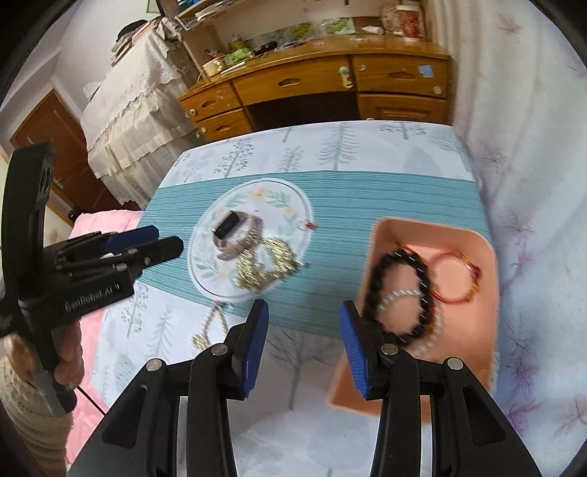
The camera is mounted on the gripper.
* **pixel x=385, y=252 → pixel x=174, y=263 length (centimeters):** 32.2
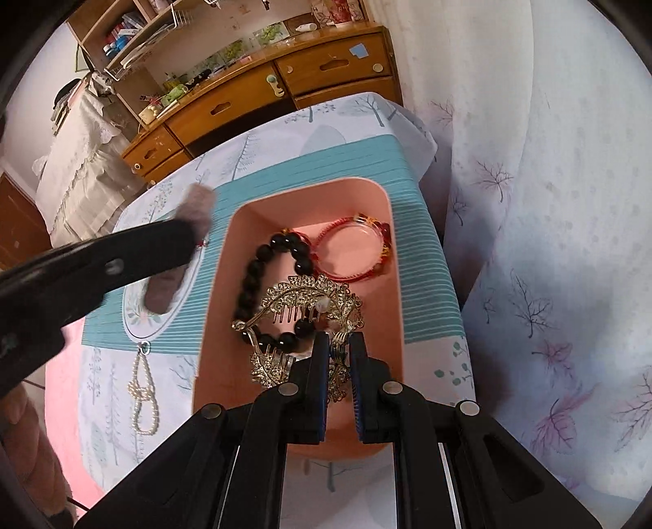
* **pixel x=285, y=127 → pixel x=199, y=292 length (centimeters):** 28.0
